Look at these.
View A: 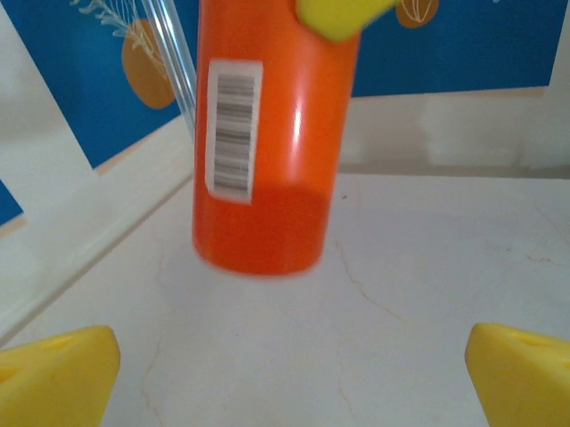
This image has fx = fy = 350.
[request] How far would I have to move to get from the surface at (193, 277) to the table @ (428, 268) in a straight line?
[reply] around 31.6 cm
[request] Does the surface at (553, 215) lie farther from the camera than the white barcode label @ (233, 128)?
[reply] yes
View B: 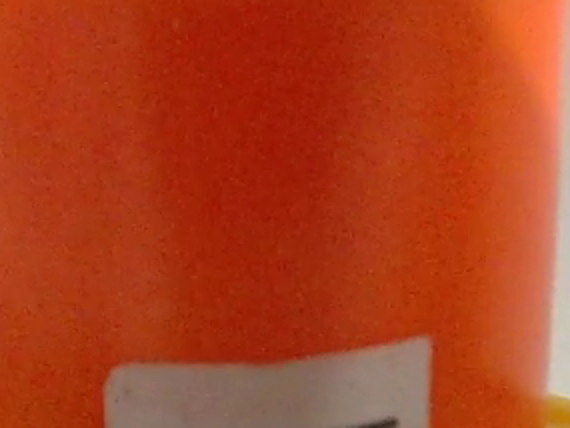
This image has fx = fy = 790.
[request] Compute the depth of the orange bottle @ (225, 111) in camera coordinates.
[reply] around 5.1 cm
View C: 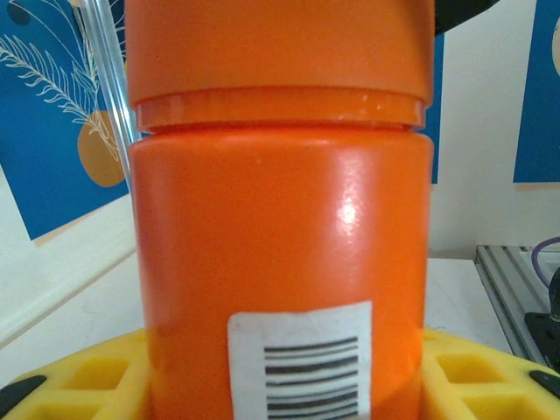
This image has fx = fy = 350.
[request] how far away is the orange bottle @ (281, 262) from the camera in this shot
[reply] around 5.0 cm
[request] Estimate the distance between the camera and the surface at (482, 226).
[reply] around 63.8 cm
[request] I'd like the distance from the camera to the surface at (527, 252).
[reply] around 61.2 cm
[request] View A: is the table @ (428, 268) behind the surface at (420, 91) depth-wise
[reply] no
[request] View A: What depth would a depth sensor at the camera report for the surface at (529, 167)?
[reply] around 58.7 cm
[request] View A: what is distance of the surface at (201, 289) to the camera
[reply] around 47.4 cm
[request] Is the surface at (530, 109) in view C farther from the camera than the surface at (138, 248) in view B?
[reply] yes
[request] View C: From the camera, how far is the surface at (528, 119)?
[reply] around 55.5 cm
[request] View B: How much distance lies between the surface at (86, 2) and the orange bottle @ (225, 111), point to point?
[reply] around 1.1 cm
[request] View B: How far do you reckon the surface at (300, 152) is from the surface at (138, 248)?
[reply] around 1.3 cm
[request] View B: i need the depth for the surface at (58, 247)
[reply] around 5.4 cm
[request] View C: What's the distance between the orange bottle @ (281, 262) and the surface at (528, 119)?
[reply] around 66.6 cm
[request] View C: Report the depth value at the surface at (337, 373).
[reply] around 5.3 cm
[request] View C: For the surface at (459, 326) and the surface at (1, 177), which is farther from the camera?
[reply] the surface at (1, 177)
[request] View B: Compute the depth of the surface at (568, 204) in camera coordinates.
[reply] around 11.7 cm
